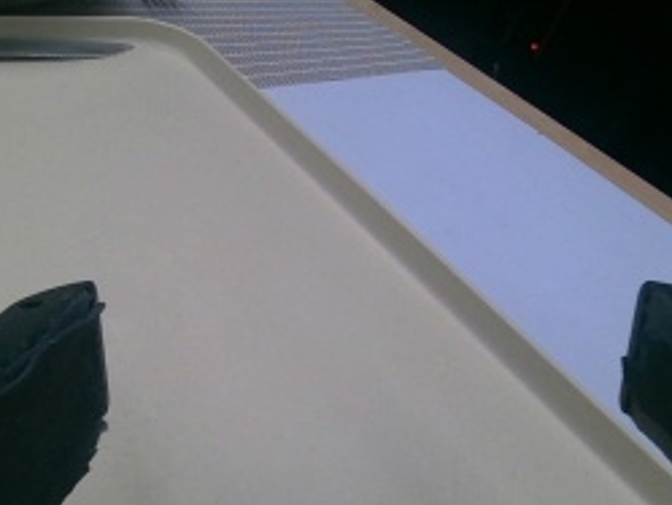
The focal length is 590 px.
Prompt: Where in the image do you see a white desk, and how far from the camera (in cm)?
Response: (470, 198), 32 centimetres

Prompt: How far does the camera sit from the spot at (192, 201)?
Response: 24 centimetres

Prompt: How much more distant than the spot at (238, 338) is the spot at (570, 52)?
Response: 153 centimetres

